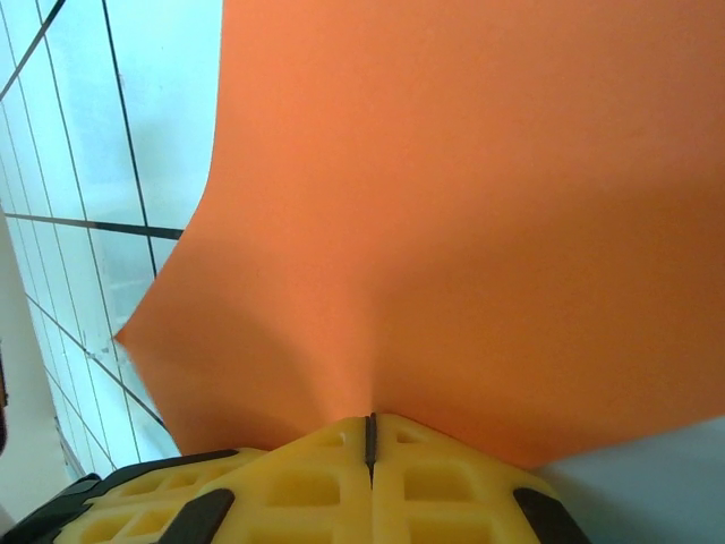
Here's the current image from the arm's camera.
(1) Looking at this photo, is the paper @ (476, 204) farther from the camera than the spot at (137, 144)? (Y/N)
Solution: N
(2) Determine whether the spot at (288, 84) is positioned farther from the camera than the spot at (486, 81). (Y/N)
Solution: Y
(3) How far is the spot at (187, 388) from me, looking through this camera? Round it.
Solution: 18 cm
(4) Please estimate how far the spot at (288, 84) lies from the paper @ (476, 204). Round it.
Solution: 5 cm
(5) Not the pixel distance, the real one: how far is the spot at (187, 388) from the spot at (137, 144)? Round it.
Solution: 10 cm
